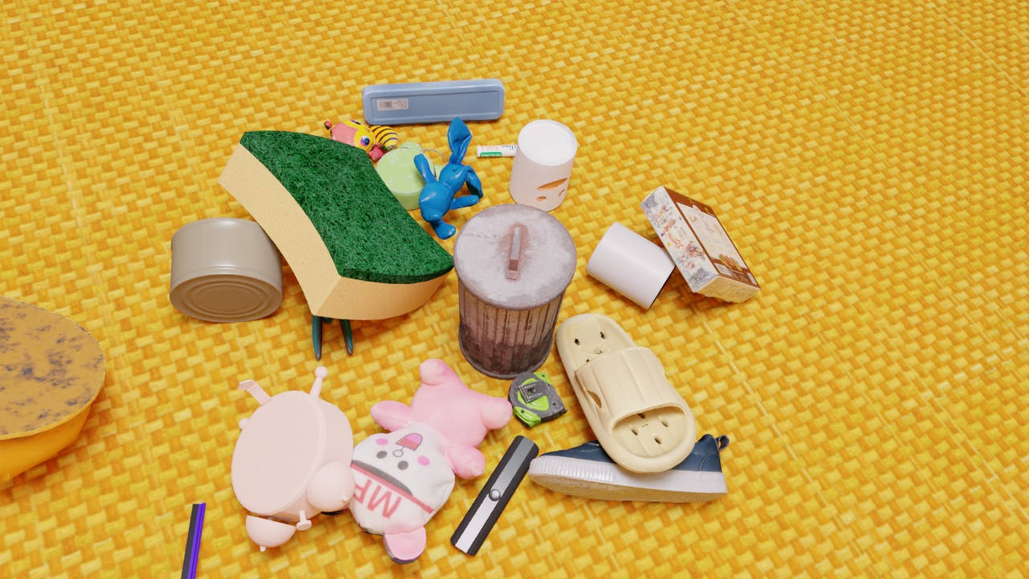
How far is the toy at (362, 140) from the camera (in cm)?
104.7
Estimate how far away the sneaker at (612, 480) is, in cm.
83.8
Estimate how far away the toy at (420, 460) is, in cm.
81.4
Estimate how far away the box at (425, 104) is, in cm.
109.5
